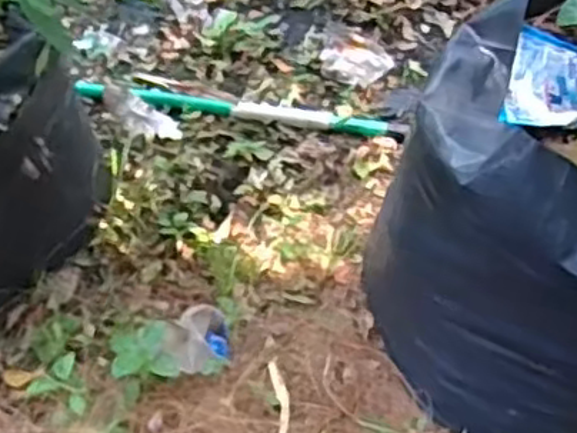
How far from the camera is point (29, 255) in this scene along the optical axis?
84.2cm

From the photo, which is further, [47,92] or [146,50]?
[146,50]

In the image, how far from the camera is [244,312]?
860 mm

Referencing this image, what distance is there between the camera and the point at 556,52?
0.802m

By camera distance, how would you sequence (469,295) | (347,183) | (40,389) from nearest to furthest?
(469,295) → (40,389) → (347,183)

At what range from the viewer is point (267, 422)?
2.548ft

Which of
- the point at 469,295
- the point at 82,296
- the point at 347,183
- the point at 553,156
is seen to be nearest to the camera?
the point at 553,156

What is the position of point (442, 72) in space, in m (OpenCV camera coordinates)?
(0.136, -0.128, 0.740)

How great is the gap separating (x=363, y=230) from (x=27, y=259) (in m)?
0.358

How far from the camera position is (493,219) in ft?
2.082

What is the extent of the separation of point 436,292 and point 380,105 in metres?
0.437

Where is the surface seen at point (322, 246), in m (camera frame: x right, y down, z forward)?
(0.037, 0.032, 0.932)

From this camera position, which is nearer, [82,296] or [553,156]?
[553,156]

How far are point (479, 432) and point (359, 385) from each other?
0.391 ft

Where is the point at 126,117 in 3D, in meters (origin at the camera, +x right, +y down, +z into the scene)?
(-0.204, -0.125, 1.069)

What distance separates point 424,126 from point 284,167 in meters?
0.354

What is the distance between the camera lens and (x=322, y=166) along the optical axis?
3.392 ft

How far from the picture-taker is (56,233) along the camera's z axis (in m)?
0.854

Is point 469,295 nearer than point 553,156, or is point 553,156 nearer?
point 553,156

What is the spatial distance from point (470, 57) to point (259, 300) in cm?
32.3

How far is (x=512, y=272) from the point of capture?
25.80 inches

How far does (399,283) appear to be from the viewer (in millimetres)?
776

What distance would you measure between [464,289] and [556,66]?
248 millimetres
